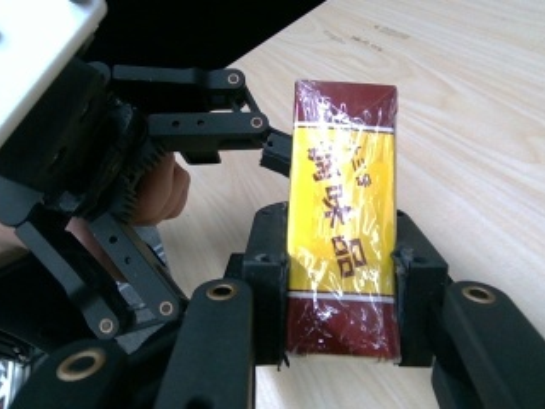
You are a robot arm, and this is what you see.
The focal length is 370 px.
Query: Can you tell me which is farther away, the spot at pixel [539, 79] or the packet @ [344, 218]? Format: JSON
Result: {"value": "spot at pixel [539, 79]"}
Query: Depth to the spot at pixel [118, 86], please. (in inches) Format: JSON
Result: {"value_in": 6.1}
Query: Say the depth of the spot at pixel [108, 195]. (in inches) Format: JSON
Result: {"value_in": 6.0}
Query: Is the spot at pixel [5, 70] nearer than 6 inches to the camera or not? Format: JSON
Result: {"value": true}
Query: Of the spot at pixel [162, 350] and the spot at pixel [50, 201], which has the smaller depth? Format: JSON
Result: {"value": "spot at pixel [162, 350]"}
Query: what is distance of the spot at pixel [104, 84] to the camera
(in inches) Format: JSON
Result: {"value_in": 5.9}
